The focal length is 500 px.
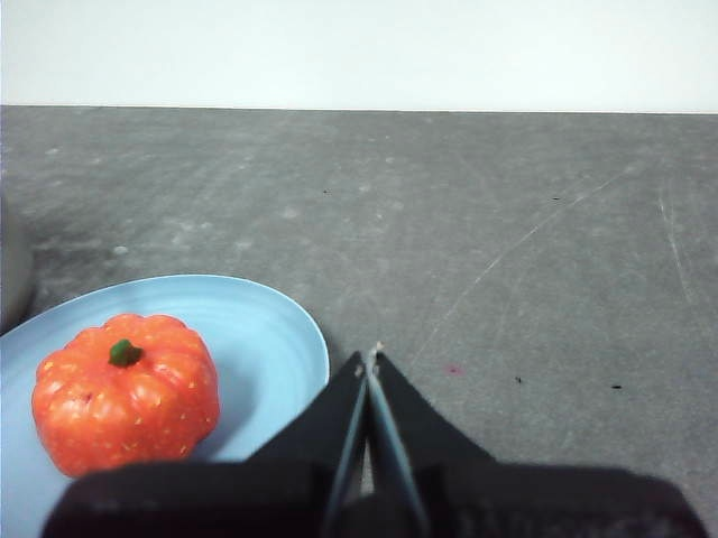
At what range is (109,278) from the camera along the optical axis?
38.8 cm

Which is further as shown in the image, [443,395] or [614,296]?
[614,296]

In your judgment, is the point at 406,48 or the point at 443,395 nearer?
the point at 443,395

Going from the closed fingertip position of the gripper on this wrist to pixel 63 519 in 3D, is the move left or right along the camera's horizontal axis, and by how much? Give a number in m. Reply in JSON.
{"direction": "left", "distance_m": 0.032}

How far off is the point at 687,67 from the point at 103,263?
72.3cm

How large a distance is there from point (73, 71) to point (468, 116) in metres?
0.607

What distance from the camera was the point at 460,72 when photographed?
2.316ft

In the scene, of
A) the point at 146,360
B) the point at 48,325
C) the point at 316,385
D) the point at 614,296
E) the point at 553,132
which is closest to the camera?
the point at 146,360

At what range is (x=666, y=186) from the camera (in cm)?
49.4

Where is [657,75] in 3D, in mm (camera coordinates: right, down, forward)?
(383, -254, 670)

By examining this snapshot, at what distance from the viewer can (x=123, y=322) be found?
251 millimetres

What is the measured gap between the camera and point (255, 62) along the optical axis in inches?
29.07

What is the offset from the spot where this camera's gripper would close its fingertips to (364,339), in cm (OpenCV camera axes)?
(-0.2, 2.0, 19.0)

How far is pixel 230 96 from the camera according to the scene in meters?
0.771

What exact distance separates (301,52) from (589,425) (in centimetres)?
63.7

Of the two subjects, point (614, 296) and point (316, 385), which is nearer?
point (316, 385)

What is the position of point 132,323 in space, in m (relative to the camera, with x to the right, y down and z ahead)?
(-0.116, 0.028, 0.250)

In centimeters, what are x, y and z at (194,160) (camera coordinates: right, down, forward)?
(-20.2, -12.5, 59.0)

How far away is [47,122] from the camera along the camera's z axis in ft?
2.406

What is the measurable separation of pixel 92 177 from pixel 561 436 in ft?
1.740

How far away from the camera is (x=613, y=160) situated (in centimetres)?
55.3

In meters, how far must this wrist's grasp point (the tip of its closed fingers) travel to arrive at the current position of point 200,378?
0.129

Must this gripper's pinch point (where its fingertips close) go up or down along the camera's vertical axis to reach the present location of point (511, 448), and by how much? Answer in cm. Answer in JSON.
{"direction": "down", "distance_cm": 6.4}

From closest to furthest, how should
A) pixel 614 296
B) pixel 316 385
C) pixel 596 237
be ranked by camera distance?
pixel 316 385 → pixel 614 296 → pixel 596 237

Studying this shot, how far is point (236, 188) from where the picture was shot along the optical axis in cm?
52.2

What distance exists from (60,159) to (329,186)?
0.340m
